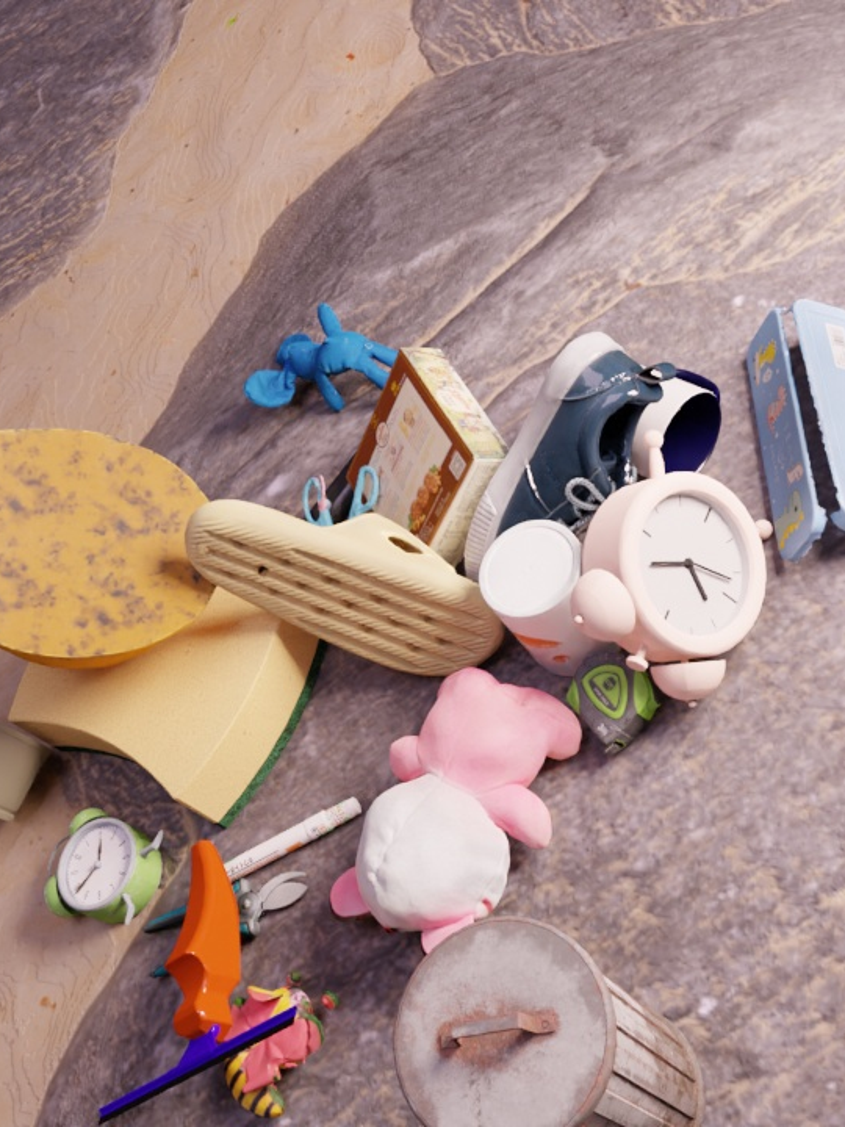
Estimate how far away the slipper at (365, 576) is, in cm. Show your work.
Opposite edges: (202, 505), (496, 651)
True span across the line of sight ≈ 26.0 cm
Span in the image = √((496 - 202)² + (651 - 505)²) = 328 px
Focal length ≈ 1440 px
Depth = focal length × true span / span in the image = 1440 × 26.0 / 328 = 114.1 cm
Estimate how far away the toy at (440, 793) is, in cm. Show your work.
Opposite edges: (534, 688), (425, 952)
True span across the line of sight ≈ 20.8 cm
Span in the image = √((534 - 425)² + (952 - 688)²) = 286 px
Depth = focal length × true span / span in the image = 1440 × 20.8 / 286 = 104.7 cm
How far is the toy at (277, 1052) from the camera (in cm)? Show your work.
Opposite edges: (300, 974), (233, 1096)
True span across the line of sight ≈ 10.2 cm
Span in the image = √((300 - 233)² + (1096 - 974)²) = 139 px
Depth = focal length × true span / span in the image = 1440 × 10.2 / 139 = 105.7 cm
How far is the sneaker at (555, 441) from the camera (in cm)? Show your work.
Opposite edges: (603, 333), (476, 580)
True span across the line of sight ≈ 21.1 cm
Span in the image = √((603 - 476)² + (580 - 333)²) = 278 px
Depth = focal length × true span / span in the image = 1440 × 21.1 / 278 = 109.3 cm
